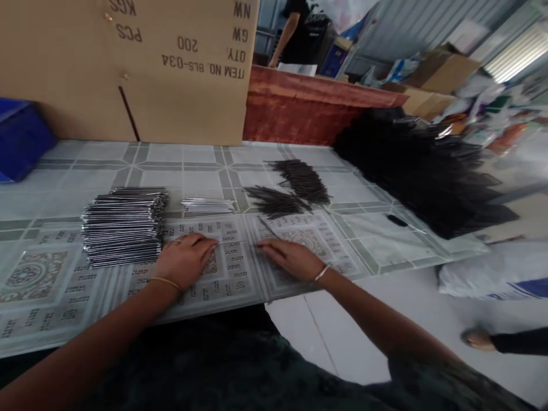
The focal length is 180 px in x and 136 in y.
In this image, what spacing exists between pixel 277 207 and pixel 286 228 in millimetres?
85

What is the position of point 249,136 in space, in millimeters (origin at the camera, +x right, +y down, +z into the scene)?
(-100, -365, 722)

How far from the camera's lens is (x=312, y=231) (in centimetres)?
48.0

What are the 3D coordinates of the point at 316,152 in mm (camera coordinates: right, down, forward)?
(185, -315, 840)

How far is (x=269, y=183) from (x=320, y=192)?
6.66 inches

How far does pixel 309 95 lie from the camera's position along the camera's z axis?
64.4 centimetres

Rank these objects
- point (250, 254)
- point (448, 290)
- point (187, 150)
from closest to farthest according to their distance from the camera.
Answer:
point (250, 254) < point (187, 150) < point (448, 290)

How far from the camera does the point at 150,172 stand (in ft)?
1.577

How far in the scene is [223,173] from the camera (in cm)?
56.5

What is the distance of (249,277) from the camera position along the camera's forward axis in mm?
345

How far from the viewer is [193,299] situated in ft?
0.959

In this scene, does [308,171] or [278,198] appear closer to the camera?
[278,198]

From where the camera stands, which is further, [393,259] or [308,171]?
[308,171]

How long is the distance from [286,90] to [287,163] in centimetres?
30.5

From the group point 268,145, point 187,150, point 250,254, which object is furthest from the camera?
point 268,145

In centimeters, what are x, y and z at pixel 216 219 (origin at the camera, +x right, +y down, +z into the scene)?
(-14.1, 4.3, 42.6)

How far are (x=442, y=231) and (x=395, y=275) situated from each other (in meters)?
1.165

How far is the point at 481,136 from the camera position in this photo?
304.7 cm

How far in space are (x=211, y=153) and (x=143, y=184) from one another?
27.0cm

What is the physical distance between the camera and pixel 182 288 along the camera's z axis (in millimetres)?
277

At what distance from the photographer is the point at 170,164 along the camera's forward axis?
0.532 metres

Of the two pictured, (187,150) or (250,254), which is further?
(187,150)

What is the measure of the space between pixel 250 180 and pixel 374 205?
0.432 meters
